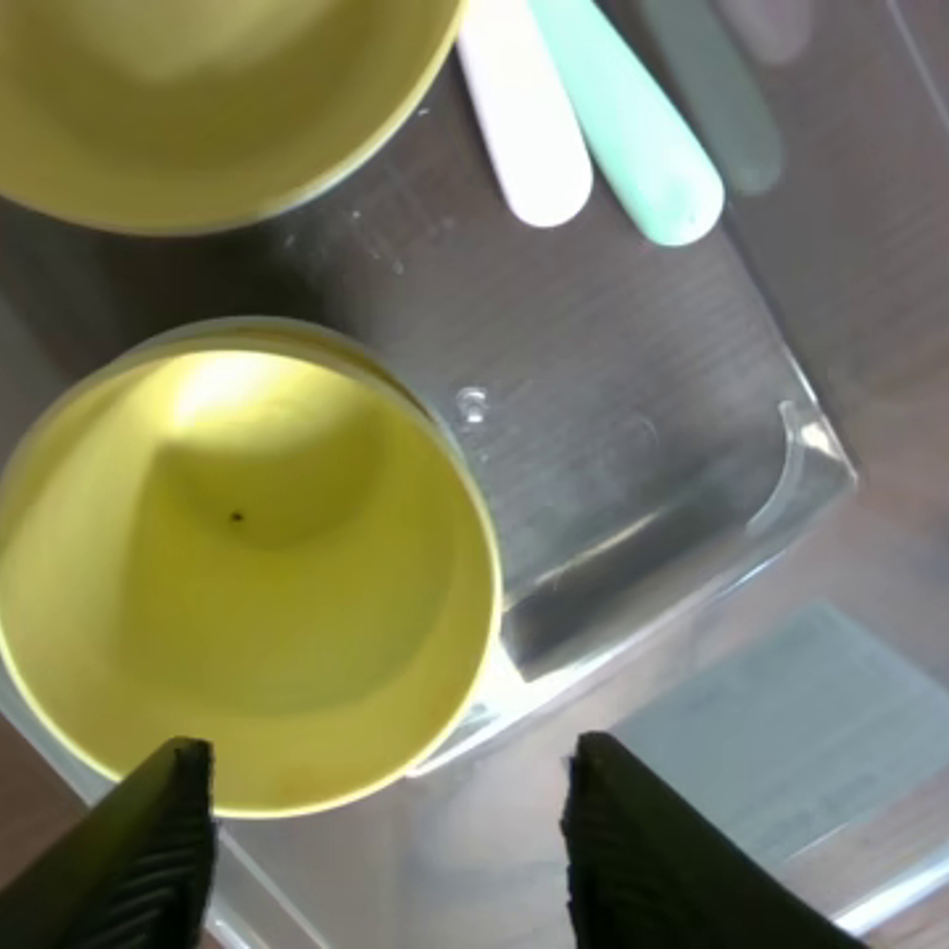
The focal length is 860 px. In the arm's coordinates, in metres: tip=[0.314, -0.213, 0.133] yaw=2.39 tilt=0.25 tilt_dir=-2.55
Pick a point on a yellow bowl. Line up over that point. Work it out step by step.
Yellow bowl: at (243, 562)
Going straight down, the gripper lands at: (338, 526)
Offset right in the image ≈ -0.021 m
Offset up in the image ≈ -0.008 m
Image right, in the arm's axes = (cos(yaw), sin(yaw)) = (cos(2.39), sin(2.39)) = (-0.731, 0.683)
Image up, in the arm's axes = (-sin(yaw), cos(yaw)) = (-0.683, -0.731)
Move = offset right × image right + offset up × image up = -0.021 × (-0.731, 0.683) + (-0.008) × (-0.683, -0.731) = (0.021, -0.008) m
Target = tip + move = (0.314, -0.213) + (0.021, -0.008) = (0.335, -0.221) m
Distance to move = √(0.021² + (-0.008)²) = 0.022 m
Lined up before moving (within 0.02 m)? 0.022 ≥ 0.02, so no
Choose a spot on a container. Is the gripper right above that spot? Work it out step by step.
Container: at (829, 425)
Going straight down, the gripper lands at: (338, 526)
Offset right in the image ≈ 0.137 m
Offset up in the image ≈ 0.019 m
Image right, in the arm's axes = (cos(yaw), sin(yaw)) = (cos(2.39), sin(2.39)) = (-0.731, 0.683)
Image up, in the arm's axes = (-sin(yaw), cos(yaw)) = (-0.683, -0.731)
Move = offset right × image right + offset up × image up = 0.137 × (-0.731, 0.683) + 0.019 × (-0.683, -0.731) = (-0.113, 0.080) m
Target = tip + move = (0.314, -0.213) + (-0.113, 0.080) = (0.201, -0.133) m
Distance to move = √((-0.113)² + 0.080²) = 0.138 m
Lined up (within 0.02 m)? 0.138 ≥ 0.02, so no
